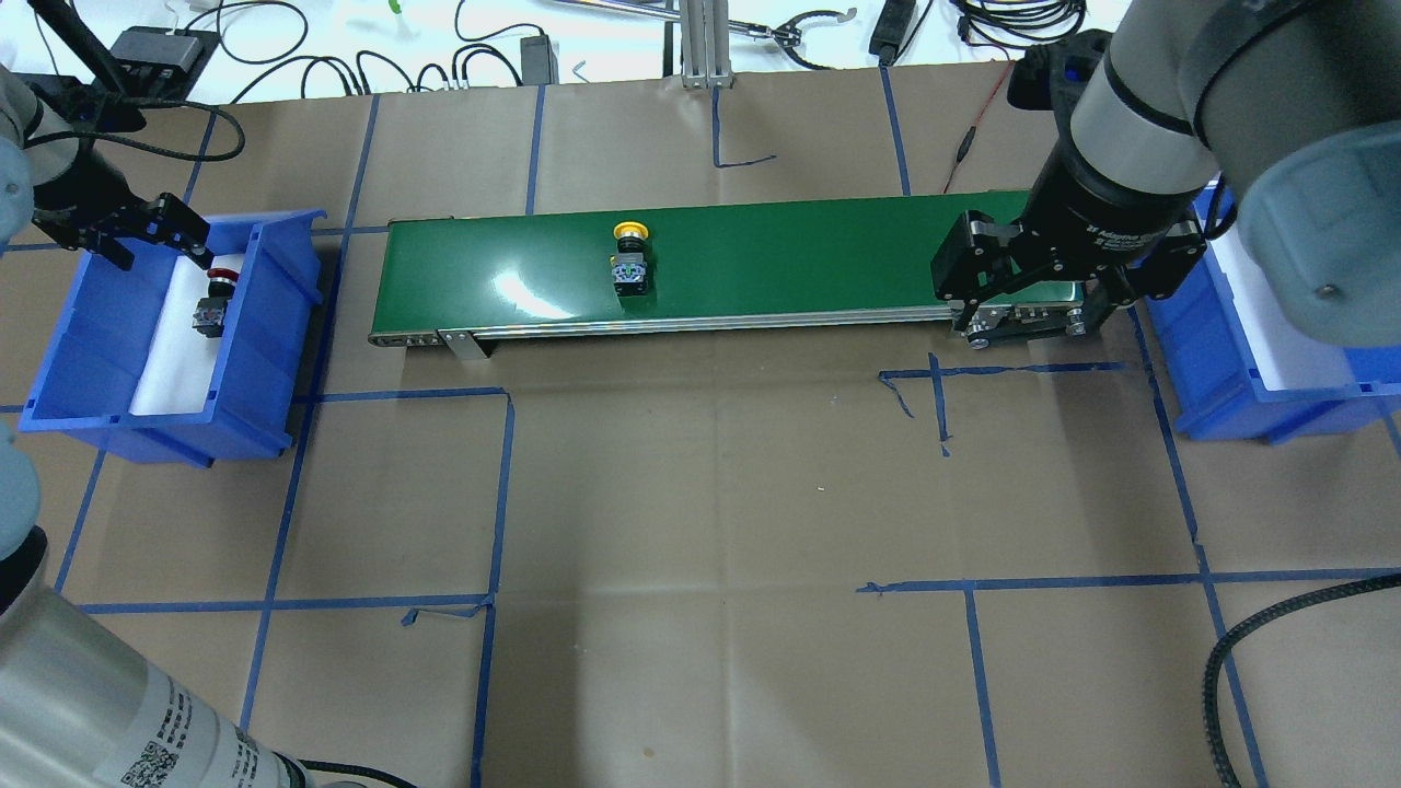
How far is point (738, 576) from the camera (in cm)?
79.3
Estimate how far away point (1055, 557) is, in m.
0.783
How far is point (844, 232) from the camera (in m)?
0.877
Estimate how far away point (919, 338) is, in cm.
89.7
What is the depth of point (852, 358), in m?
0.891
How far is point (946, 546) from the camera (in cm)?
79.7
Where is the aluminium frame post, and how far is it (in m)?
(705, 26), 0.978 m
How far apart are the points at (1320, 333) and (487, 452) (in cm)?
76.5
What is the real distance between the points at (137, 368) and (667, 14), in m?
0.888
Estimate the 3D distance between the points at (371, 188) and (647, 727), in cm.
77.8
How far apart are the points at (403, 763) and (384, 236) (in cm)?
62.7
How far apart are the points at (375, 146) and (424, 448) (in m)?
0.471
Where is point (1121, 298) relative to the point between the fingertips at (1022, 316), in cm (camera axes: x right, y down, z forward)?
4.5, -0.7, -4.7
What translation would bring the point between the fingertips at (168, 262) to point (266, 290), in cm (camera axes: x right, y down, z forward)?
10.1, 2.9, 1.1
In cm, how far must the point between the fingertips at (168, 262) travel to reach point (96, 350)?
12.5
